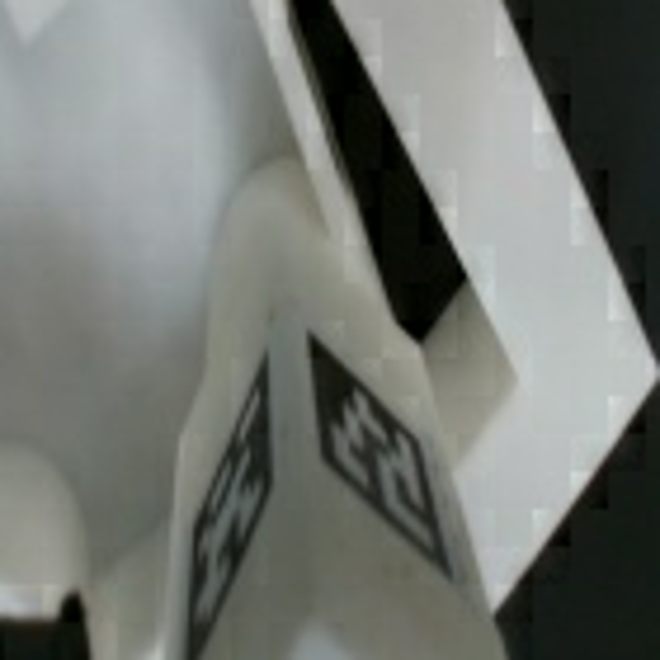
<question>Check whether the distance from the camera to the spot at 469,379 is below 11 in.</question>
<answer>yes</answer>
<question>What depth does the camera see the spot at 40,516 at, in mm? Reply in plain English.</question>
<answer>Measured from the camera, the spot at 40,516 is 150 mm away.</answer>
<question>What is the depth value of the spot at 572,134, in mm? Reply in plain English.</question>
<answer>The spot at 572,134 lies at roughly 157 mm from the camera.</answer>
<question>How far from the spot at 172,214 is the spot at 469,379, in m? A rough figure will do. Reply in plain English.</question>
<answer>A straight line from the spot at 469,379 to the spot at 172,214 would be 0.06 m long.</answer>
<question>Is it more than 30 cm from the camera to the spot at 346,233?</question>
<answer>no</answer>
